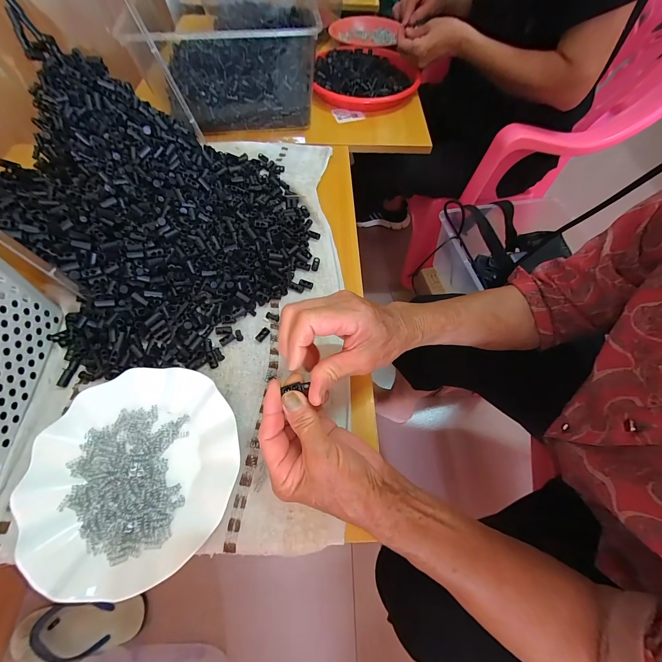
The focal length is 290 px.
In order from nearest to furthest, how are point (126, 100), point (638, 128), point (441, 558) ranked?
point (441, 558) < point (126, 100) < point (638, 128)

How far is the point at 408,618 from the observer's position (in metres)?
0.309

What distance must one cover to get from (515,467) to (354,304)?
79.5 cm

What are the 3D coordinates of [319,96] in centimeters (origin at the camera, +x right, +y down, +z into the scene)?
(-2.4, -46.9, 59.1)

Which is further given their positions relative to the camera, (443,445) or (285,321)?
(443,445)

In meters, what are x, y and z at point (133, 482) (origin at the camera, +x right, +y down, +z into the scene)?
(-0.180, 0.139, 0.269)

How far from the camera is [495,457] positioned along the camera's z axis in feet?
2.554

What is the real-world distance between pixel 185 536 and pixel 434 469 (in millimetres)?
668

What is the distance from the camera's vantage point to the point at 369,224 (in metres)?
1.120

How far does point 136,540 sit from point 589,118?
1.139 metres

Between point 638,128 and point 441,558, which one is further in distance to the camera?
point 638,128

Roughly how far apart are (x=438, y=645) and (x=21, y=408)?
474 mm

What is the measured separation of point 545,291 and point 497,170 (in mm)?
445

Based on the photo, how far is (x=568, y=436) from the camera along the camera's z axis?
30.6 cm

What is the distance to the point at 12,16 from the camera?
1.109 feet

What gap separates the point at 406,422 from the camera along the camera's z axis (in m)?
0.791

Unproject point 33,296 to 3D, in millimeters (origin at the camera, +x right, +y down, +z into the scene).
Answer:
(-317, -37, 314)

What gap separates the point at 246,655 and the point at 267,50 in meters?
1.183

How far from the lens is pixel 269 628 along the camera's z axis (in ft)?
2.043

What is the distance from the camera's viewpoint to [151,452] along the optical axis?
0.942 feet

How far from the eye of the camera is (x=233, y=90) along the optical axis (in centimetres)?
49.2

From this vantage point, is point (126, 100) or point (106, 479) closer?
point (106, 479)

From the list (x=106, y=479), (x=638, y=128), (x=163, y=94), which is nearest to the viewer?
(x=106, y=479)
